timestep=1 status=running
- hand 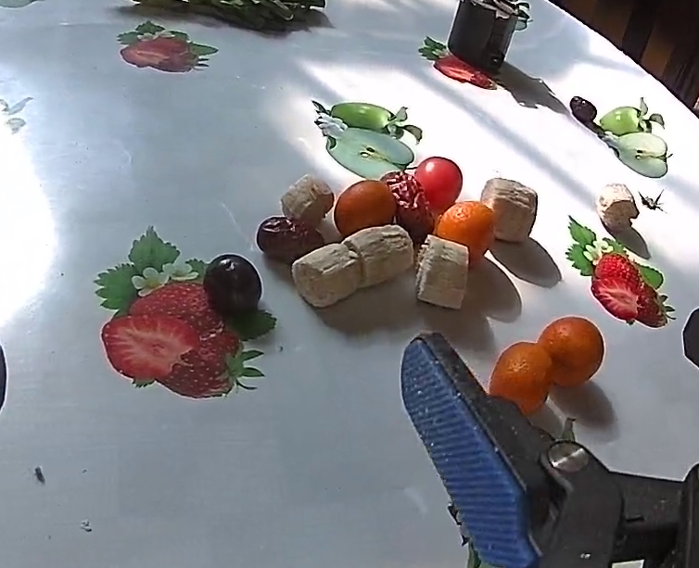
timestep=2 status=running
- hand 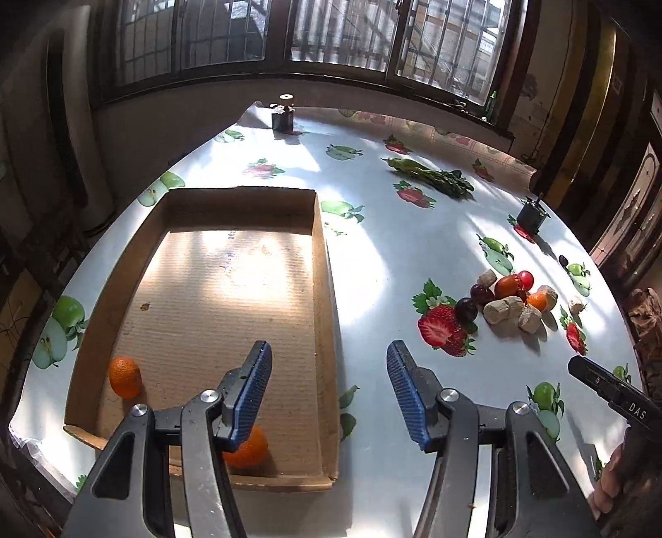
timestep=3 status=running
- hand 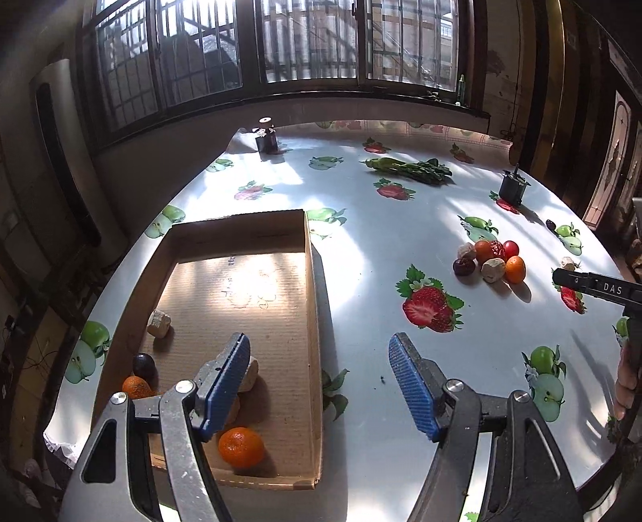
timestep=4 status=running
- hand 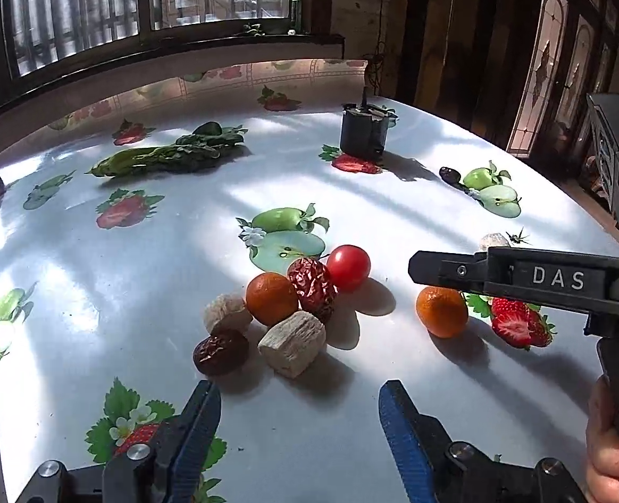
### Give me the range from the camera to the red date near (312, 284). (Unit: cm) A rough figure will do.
20

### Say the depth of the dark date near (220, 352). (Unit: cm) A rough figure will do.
16

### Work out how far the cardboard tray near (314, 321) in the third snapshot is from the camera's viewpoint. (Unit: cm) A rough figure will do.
20

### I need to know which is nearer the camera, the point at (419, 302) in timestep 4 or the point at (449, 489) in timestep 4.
point at (449, 489) in timestep 4

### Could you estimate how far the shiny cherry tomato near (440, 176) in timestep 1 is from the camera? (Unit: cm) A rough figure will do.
32

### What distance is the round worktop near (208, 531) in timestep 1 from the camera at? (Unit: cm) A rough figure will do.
19

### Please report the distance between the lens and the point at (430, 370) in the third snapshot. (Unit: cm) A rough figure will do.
8

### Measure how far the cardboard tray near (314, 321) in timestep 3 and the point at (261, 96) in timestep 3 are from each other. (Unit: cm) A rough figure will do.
138

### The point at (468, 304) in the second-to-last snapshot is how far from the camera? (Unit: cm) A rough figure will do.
24

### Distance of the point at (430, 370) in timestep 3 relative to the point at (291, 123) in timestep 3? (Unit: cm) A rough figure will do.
137

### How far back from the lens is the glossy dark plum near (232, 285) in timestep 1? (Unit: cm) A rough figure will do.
24

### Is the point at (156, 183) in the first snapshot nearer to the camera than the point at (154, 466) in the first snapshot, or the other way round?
point at (154, 466) in the first snapshot

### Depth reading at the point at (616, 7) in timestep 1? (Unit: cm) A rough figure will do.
126

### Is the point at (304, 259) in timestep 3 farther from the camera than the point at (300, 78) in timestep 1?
no

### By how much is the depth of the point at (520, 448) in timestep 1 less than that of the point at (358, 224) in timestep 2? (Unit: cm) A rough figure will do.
24

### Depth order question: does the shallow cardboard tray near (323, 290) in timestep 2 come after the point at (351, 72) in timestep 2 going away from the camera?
no

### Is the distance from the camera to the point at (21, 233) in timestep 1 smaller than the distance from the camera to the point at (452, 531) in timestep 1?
no

